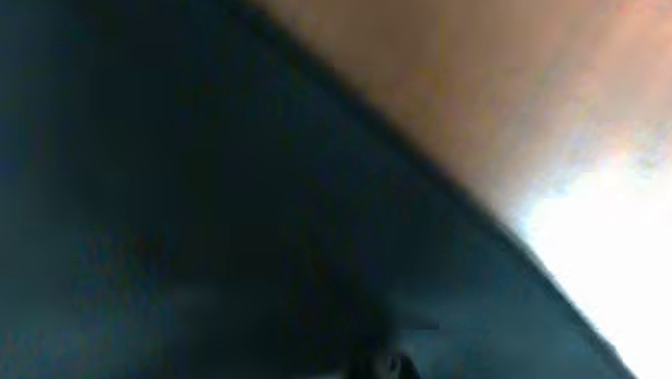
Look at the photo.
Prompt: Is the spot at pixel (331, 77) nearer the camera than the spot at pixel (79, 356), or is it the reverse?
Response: Measured from the camera, the closer of the spot at pixel (331, 77) and the spot at pixel (79, 356) is the spot at pixel (331, 77).

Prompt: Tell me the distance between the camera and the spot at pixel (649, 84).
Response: Along the camera's viewing axis, the spot at pixel (649, 84) is 3 inches out.

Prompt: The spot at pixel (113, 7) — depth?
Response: The distance from the camera to the spot at pixel (113, 7) comes out to 4 inches.

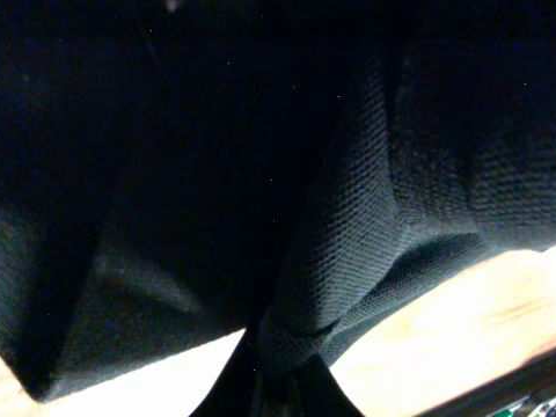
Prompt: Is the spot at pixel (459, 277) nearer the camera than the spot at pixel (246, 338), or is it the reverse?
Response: Measured from the camera, the closer of the spot at pixel (459, 277) and the spot at pixel (246, 338) is the spot at pixel (246, 338).

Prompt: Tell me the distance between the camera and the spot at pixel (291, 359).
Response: Along the camera's viewing axis, the spot at pixel (291, 359) is 3 inches out.

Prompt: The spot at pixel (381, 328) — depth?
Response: The distance from the camera to the spot at pixel (381, 328) comes out to 7 inches.

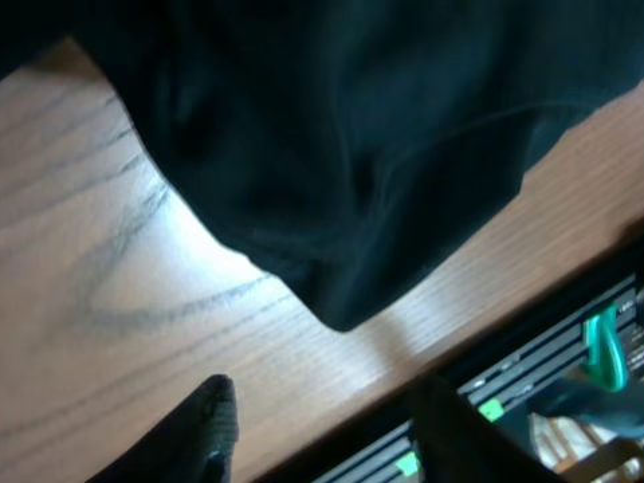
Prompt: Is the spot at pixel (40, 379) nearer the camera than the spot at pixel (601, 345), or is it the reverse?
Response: Measured from the camera, the closer of the spot at pixel (40, 379) and the spot at pixel (601, 345) is the spot at pixel (40, 379).

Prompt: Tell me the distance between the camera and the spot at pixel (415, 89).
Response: Along the camera's viewing axis, the spot at pixel (415, 89) is 6 inches out.

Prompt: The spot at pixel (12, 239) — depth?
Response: The distance from the camera to the spot at pixel (12, 239) comes out to 6 inches.

